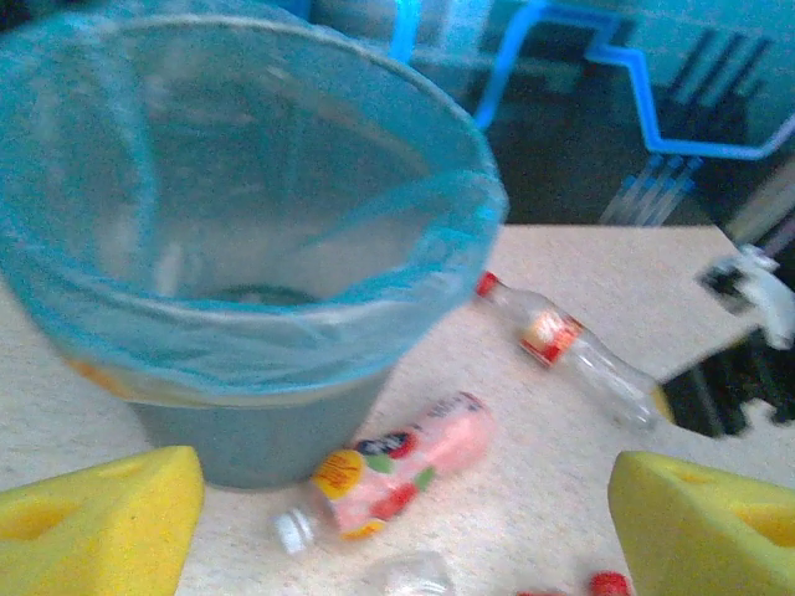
Suppose a hand passes sideways just in front of the lens, blocking the pink bottle @ (365,483) earlier than the red cap @ (609,577). From which side, right or left, did it enter?
left
Leave the leftmost of the two items and take the other. Which one gets taken, the red cap @ (609,577) or the pink bottle @ (365,483)?
the red cap
